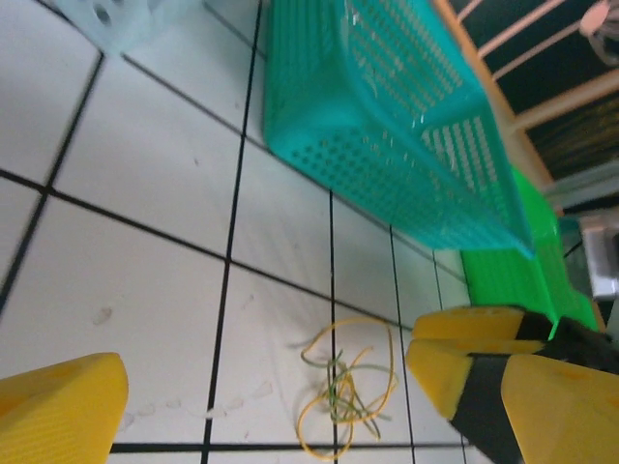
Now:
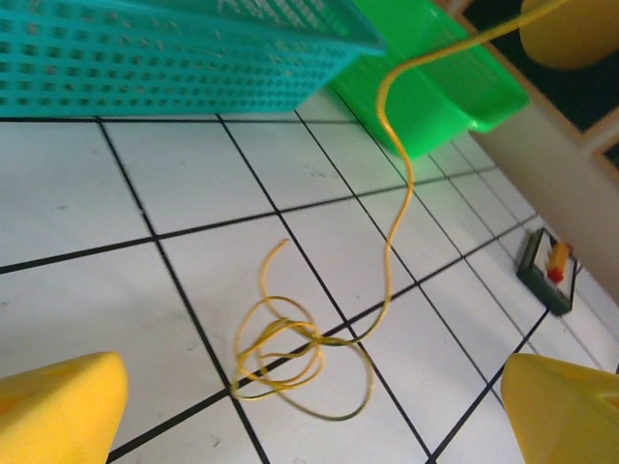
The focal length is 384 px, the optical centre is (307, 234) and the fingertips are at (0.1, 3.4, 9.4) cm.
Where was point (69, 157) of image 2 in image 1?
[308, 208]
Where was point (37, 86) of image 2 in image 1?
[324, 159]
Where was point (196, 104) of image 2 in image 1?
[385, 213]
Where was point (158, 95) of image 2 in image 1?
[369, 195]
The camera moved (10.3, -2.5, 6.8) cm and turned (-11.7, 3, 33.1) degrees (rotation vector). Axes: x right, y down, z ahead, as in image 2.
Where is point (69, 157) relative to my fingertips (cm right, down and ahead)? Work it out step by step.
Same point in image 1: (308, 208)
Lens distortion: small
Without the rotation = (308, 208) rotated by (11.7, -3, -33.1) degrees = (251, 141)
Shift in x = 251 - 69 = 182 px
Pixels from centre = 251 - 307 = -56 px
Depth = (focal length * move right - pixels from centre * move ahead) / shift = (384 * 10.3 - (-56) * 6.8) / 182 = (3955.2 - (-380.8)) / 182 = 4336 / 182 = 23.8 cm
Right of the camera ≈ -15.0 cm
Down from the camera ≈ -4.8 cm
Offset = (right, down, depth) - fingertips = (-15.0, -4.8, 23.8) - (0.1, 3.4, 9.4) = (-15.1, -8.2, 14.4) cm
Would the fingertips close on that exact spot? no
